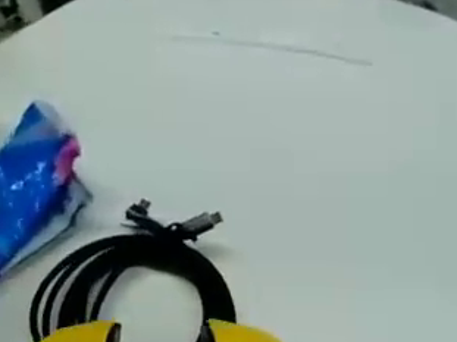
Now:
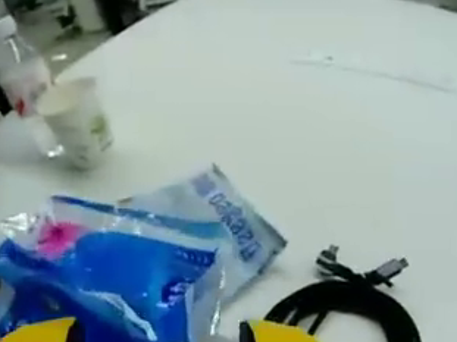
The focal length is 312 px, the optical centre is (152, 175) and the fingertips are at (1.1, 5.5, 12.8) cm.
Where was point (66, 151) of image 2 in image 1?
out of view
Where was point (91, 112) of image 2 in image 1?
out of view
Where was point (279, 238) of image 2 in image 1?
[86, 191]
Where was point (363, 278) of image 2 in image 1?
[172, 232]
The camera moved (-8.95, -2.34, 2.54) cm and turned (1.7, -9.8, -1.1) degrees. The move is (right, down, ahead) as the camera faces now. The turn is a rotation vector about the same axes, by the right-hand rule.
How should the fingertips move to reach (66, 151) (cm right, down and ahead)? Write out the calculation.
Same point in image 1: out of view, so can't triangulate
Depth by eye: about 32.0 cm
Right of the camera: about -9.0 cm
Down from the camera: about -2.5 cm
Offset = (right, down, depth) - fingertips = (-9.0, -2.5, 32.0) - (1.1, 5.5, 12.8) = (-10.1, -8.0, 19.2) cm
Between the fingers? no
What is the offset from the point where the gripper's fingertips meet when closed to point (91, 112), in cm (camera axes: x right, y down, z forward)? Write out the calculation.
Same point in image 1: out of view, so can't triangulate
Depth by eye: about 29.5 cm
Right of the camera = (x - centre x) * depth / focal length = (91 - 152) * 29.5 / 312 = -5.8 cm
Down from the camera = (y - centre y) * depth / focal length = (112 - 175) * 29.5 / 312 = -6.0 cm
Offset = (right, down, depth) - fingertips = (-5.8, -6.0, 29.5) - (1.1, 5.5, 12.8) = (-6.9, -11.5, 16.7) cm
Between the fingers? no
